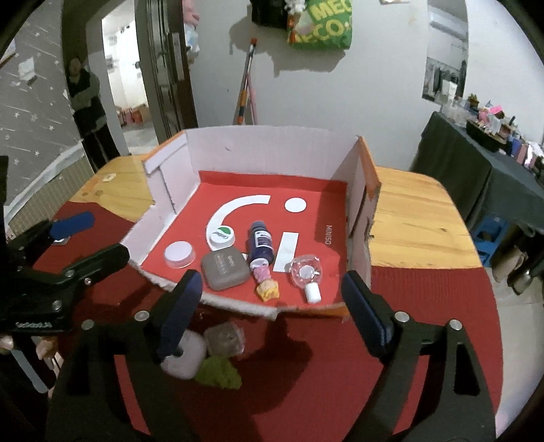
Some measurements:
[INFO] camera range to point column 417, row 209: 0.309 m
[INFO] point column 304, row 107 depth from viewpoint: 1.145 m
[INFO] spatial distance point column 376, row 329 to point column 417, row 209: 0.334 m
[INFO] 3D distance between point column 324, row 172 and point column 132, row 295: 0.322 m
[INFO] measured depth of point column 376, row 329: 0.066 m
[INFO] deeper of point column 132, row 295 and point column 343, row 69: point column 343, row 69
